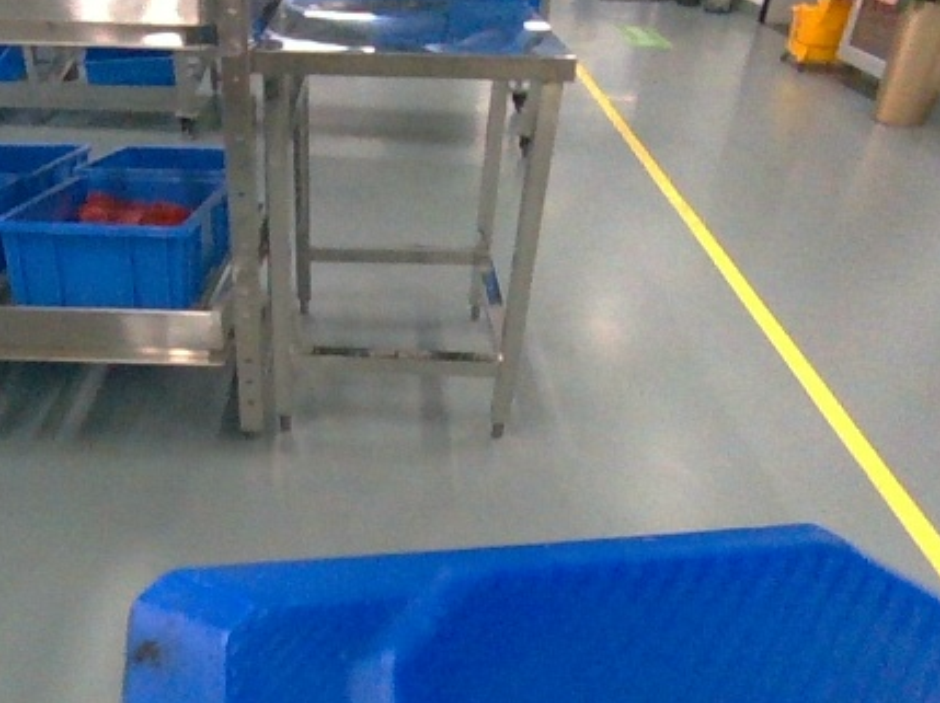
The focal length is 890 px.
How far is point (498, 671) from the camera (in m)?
0.070
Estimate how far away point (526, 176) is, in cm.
160.1
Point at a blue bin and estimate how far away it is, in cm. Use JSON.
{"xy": [66, 259], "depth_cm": 156.6}
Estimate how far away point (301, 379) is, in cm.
213.2
